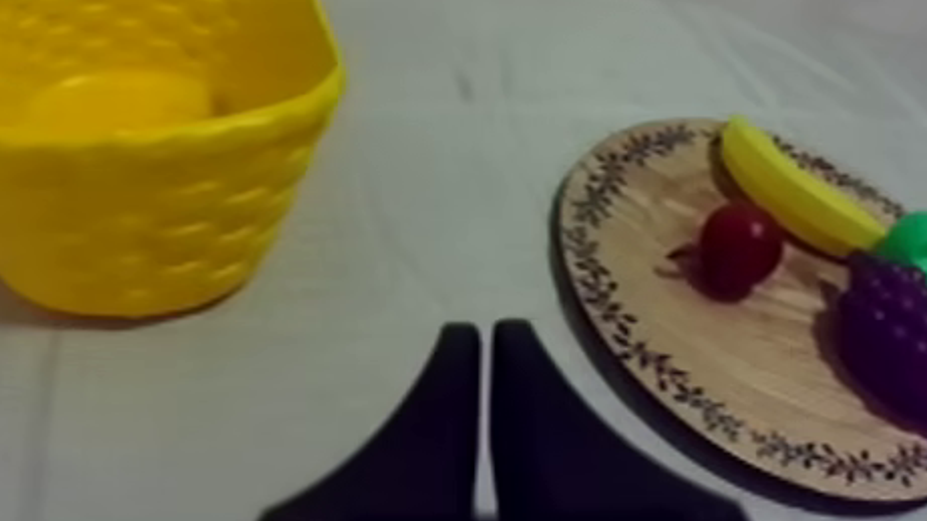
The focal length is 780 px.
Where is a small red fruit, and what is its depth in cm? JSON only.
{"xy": [740, 250], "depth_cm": 41.5}
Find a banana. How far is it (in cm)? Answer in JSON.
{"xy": [811, 208], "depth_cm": 47.4}
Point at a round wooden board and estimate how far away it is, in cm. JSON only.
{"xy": [730, 363], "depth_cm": 39.1}
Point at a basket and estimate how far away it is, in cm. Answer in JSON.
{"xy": [125, 77], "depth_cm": 46.2}
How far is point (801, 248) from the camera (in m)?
0.48
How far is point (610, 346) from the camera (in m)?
0.37
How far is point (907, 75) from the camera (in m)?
0.81
